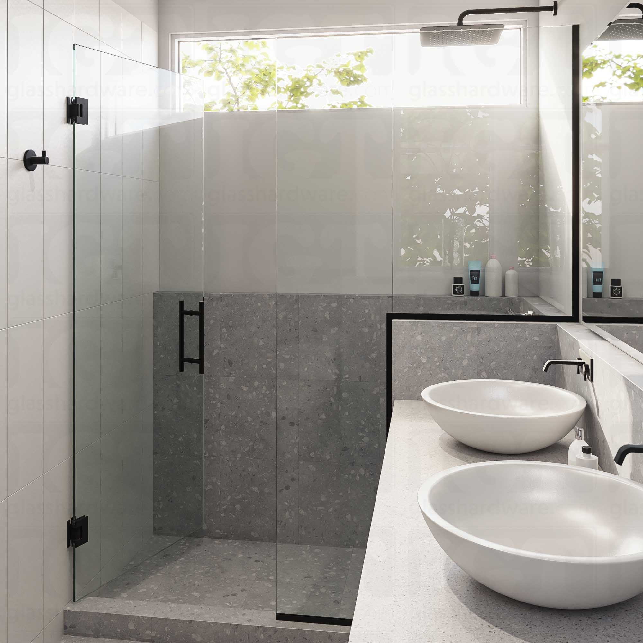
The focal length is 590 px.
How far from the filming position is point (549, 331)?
2.13 m

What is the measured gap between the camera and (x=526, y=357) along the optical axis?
2.12 meters

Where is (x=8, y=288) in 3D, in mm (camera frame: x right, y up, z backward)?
(-982, 104, -1856)

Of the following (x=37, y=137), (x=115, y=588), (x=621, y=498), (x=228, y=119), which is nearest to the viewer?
(x=621, y=498)

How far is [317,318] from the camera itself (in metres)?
2.18

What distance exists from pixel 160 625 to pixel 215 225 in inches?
69.9

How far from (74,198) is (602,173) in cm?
181

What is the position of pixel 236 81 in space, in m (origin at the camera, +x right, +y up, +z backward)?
(-0.42, 1.18, -2.91)

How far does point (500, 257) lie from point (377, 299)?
1.51 ft

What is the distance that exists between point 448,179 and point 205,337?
1436 millimetres

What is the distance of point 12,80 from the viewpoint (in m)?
1.84

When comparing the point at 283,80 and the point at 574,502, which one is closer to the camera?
the point at 574,502

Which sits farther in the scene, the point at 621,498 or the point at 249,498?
the point at 249,498

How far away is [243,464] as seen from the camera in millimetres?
2938

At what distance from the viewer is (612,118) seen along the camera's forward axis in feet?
5.32

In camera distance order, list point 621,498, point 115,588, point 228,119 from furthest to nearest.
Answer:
point 228,119, point 115,588, point 621,498

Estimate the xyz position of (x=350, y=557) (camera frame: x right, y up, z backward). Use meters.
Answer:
(0.11, -0.91, -2.29)

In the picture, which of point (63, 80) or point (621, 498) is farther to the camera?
point (63, 80)

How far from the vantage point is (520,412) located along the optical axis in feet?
6.18

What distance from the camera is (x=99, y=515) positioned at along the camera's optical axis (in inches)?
92.7

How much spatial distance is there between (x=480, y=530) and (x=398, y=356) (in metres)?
1.07

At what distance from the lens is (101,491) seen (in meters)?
2.35

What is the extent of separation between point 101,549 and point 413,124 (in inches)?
80.4
